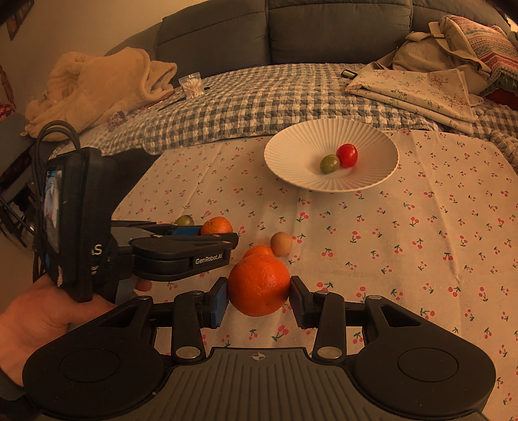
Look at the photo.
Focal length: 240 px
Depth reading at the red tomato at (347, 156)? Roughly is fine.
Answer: About 35 cm.
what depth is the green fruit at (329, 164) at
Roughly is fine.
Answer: About 35 cm.
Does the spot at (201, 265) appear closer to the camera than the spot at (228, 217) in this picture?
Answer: Yes.
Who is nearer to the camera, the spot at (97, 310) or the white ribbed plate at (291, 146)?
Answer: The spot at (97, 310).
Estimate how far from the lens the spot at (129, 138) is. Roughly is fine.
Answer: About 65 cm.
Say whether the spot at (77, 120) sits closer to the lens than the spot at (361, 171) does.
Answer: No.
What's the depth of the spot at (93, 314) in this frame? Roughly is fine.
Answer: About 12 cm.
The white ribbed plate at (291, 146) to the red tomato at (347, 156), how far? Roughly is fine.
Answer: About 10 cm.
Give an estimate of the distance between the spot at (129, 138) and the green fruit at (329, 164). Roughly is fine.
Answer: About 63 cm.
